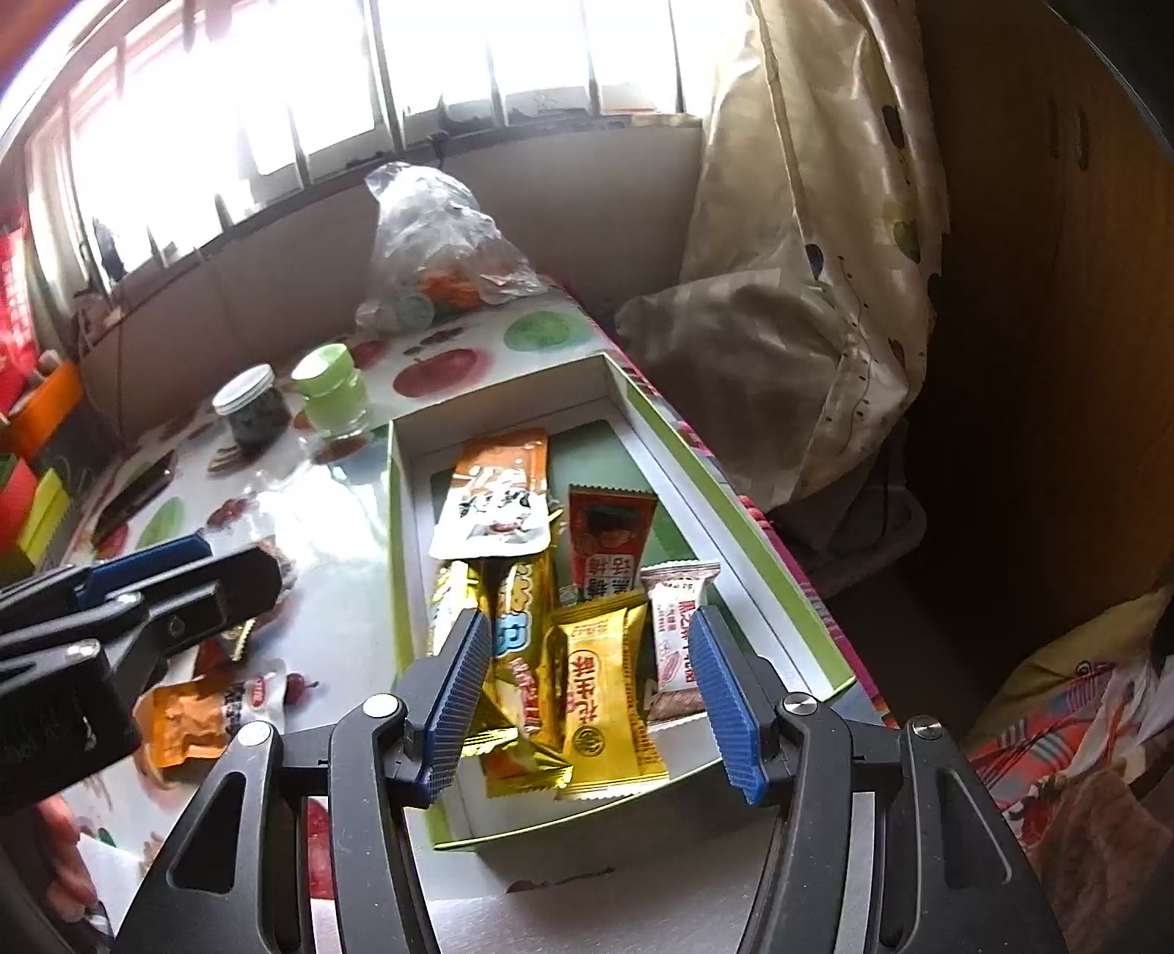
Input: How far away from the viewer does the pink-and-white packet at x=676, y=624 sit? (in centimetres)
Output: 16.6 cm
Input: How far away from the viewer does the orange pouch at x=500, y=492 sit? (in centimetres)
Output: 22.6 cm
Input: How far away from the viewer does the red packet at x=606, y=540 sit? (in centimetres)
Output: 18.8 cm
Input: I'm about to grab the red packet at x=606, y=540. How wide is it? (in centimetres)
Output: 3.1 cm
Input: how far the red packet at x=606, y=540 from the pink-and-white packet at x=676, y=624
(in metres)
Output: 0.046 m
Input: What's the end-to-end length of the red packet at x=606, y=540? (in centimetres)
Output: 4.5 cm
